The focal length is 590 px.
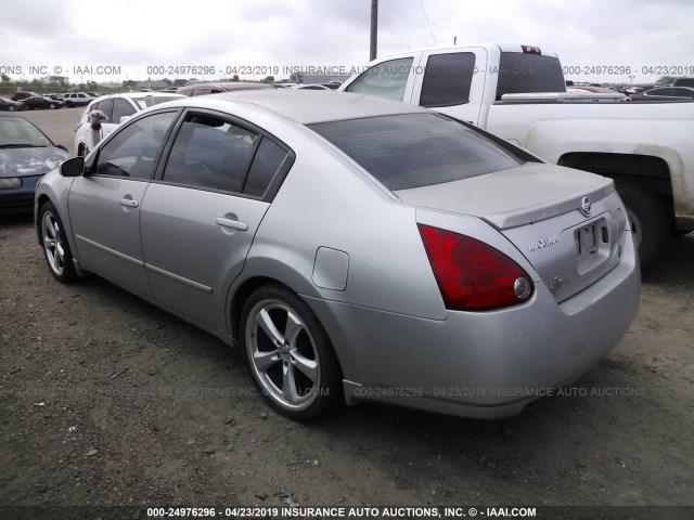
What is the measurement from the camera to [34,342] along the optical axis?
3760 millimetres

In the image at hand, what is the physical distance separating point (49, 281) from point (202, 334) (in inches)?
74.6

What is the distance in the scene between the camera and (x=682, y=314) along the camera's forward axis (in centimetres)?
404

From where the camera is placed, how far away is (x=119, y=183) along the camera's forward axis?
3785 mm

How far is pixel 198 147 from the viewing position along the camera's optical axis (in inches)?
131

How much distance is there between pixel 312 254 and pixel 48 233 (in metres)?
3.39

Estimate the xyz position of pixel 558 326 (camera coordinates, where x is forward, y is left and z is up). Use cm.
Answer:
(227, -81, -25)

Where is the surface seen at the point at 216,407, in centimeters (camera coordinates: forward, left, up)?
(300, 66, -75)

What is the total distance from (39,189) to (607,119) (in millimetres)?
4525

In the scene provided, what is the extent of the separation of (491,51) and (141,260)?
384 centimetres

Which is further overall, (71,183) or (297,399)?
(71,183)

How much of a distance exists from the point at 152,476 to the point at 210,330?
920mm

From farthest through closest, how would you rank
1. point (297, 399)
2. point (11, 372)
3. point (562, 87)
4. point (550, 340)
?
point (562, 87) → point (11, 372) → point (297, 399) → point (550, 340)

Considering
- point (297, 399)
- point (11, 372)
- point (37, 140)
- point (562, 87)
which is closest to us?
point (297, 399)

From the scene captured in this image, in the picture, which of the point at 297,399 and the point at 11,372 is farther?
the point at 11,372

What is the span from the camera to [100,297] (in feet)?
14.7

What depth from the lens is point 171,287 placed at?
338 centimetres

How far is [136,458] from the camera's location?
103 inches

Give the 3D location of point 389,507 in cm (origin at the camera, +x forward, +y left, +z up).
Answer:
(229, -17, -96)

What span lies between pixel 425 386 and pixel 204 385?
144 centimetres

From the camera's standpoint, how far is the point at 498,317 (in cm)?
214

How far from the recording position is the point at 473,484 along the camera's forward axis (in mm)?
2408

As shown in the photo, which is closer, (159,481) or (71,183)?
(159,481)
